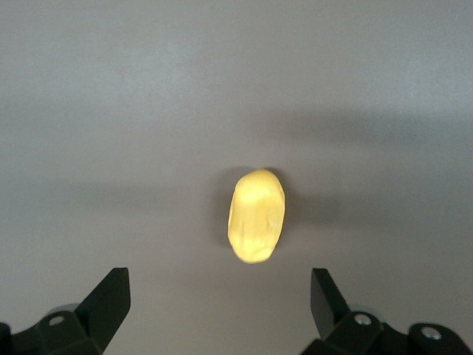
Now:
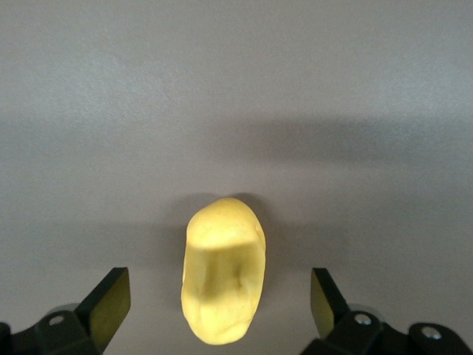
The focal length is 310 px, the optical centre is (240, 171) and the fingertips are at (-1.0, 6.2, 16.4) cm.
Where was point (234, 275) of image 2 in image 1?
[267, 218]
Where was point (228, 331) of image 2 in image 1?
[259, 252]
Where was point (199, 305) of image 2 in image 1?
[241, 235]
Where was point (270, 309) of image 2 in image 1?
[285, 249]
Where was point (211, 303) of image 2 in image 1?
[249, 234]
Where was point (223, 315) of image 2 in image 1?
[257, 242]
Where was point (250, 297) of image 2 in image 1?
[274, 232]
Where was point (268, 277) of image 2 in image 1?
[286, 225]
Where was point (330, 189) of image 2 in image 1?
[336, 167]
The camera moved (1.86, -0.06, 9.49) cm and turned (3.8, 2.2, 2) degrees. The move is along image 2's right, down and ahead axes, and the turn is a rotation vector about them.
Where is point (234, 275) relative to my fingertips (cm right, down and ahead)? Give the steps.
In image 1: (267, 218)
Lens distortion: small
Corrected for the turn = (267, 218) rotated by (-3.8, -2.2, -2) degrees = (257, 238)
Shift in y = 238 - 275 = -37 px
Pixels from centre = 238 - 171 = 67 px
Depth = (focal length * move down - pixels from centre * move ahead) / shift = (310 * (-0.06) - 67 * 9.49) / (-37) = (-18.6 - 635.83) / (-37) = -654.43 / (-37) = 17.7 cm
Right of the camera = (x - centre x) * depth / focal length = (234 - 240) * 17.7 / 310 = -0.3 cm
Down from the camera = (y - centre y) * depth / focal length = (275 - 171) * 17.7 / 310 = 5.9 cm
From the fingertips = (right, down, depth) - fingertips = (-0.3, 5.9, 17.7) - (-1.0, 6.2, 16.4) = (0.7, -0.3, 1.3) cm
Is that point where the fingertips would close? maybe
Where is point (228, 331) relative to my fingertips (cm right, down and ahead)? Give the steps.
In image 1: (259, 252)
Lens distortion: small
Corrected for the turn = (259, 252) rotated by (-3.8, -2.2, -2) degrees = (251, 274)
Shift in y = 274 - 331 = -57 px
Pixels from centre = 274 - 171 = 103 px
Depth = (focal length * move down - pixels from centre * move ahead) / shift = (310 * (-0.06) - 103 * 9.49) / (-57) = (-18.6 - 977.47) / (-57) = -996.07 / (-57) = 17.5 cm
Right of the camera = (x - centre x) * depth / focal length = (228 - 240) * 17.5 / 310 = -0.7 cm
Down from the camera = (y - centre y) * depth / focal length = (331 - 171) * 17.5 / 310 = 9.0 cm
From the fingertips = (right, down, depth) - fingertips = (-0.7, 9.0, 17.5) - (-1.0, 6.2, 16.4) = (0.3, 2.8, 1.1) cm
Is that point where the fingertips would close? no
